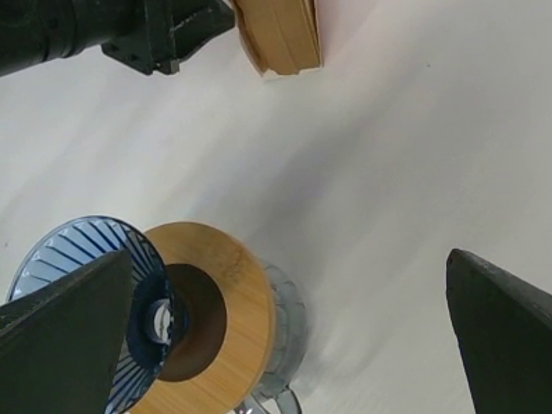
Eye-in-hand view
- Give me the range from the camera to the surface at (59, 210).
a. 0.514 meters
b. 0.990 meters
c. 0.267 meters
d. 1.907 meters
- a
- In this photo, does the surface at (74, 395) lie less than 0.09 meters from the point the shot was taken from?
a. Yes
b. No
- b
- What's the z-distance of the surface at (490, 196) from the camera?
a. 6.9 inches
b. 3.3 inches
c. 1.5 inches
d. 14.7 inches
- d
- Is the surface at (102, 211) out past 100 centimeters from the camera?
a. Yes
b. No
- b
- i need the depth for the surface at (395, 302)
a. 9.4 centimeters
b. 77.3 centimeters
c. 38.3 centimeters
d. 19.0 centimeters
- c
